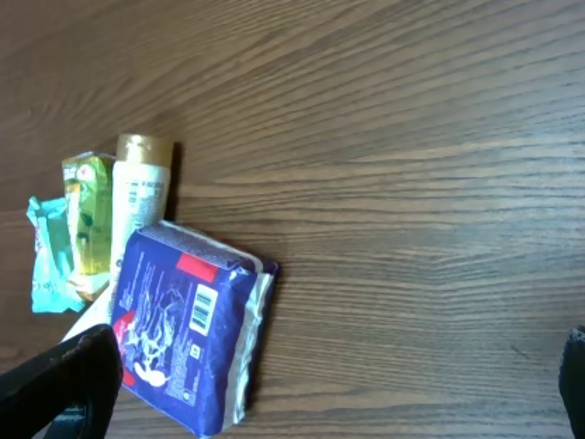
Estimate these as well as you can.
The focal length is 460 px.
If a conveyor moved the green packet seen at <90, 166> sideways until it reached the gripper, would it carry the green packet seen at <90, 166> right or left in the camera image?

Right

Swiping the purple pack toward the gripper: left or right, from the camera's view?

Right

Sweeping a sheet leftward across the whole view, which ends up covered first: the purple pack or the green packet seen at <90, 166>?

The purple pack

